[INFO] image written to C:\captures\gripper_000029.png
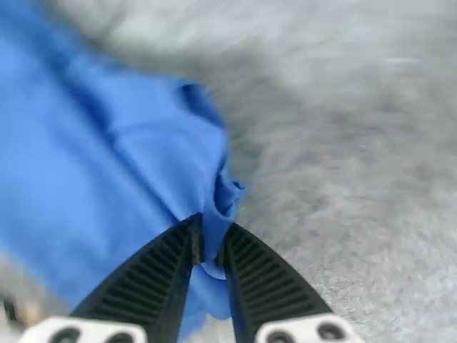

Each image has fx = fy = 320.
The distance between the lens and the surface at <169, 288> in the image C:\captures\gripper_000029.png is 9 centimeters.
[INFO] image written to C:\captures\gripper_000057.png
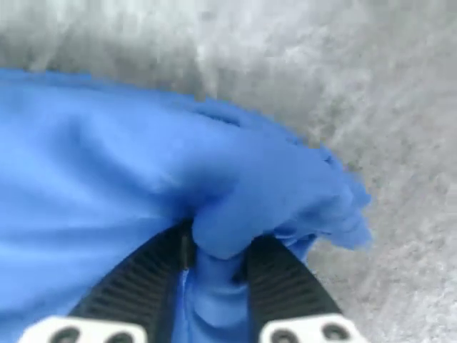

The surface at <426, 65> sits 11 centimeters from the camera.
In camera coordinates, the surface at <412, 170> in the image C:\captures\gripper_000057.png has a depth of 12 centimeters.
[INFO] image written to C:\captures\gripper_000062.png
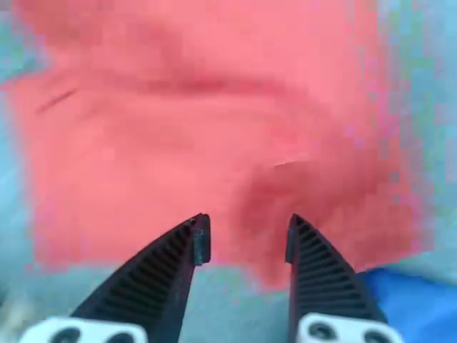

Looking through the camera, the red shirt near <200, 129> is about 16 centimeters away.
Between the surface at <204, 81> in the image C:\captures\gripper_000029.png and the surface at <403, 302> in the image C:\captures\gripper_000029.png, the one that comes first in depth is the surface at <204, 81> in the image C:\captures\gripper_000029.png.
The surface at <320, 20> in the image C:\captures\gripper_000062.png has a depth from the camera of 15 centimeters.
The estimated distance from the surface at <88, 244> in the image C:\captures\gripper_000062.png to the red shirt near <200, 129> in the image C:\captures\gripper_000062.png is 9 centimeters.
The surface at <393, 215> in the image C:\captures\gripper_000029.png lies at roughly 19 centimeters from the camera.
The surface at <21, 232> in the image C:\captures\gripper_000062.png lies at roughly 18 centimeters from the camera.
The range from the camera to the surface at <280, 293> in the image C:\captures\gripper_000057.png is 9 centimeters.
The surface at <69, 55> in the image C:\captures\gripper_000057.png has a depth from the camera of 10 centimeters.
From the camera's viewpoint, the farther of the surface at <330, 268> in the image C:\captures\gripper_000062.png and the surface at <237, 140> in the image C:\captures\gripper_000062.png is the surface at <237, 140> in the image C:\captures\gripper_000062.png.
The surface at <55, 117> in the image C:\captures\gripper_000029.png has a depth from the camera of 16 centimeters.
